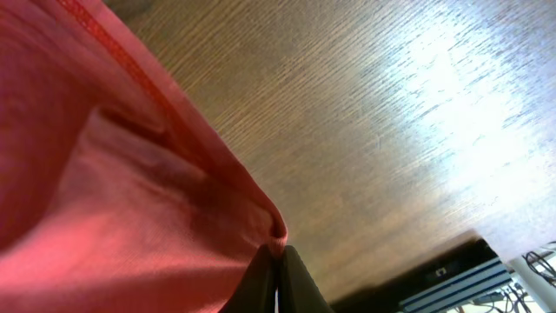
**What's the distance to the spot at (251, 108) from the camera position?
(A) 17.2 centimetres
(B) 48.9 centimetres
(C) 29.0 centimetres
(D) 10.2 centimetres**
A

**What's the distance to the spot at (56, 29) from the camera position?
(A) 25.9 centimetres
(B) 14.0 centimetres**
B

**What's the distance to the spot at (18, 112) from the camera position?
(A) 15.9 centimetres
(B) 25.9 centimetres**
A

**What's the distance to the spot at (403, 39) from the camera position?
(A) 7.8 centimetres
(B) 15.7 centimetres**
B

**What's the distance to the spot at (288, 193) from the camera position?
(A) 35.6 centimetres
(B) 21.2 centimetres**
B

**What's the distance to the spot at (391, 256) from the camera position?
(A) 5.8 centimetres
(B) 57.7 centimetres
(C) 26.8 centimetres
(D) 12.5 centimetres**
C

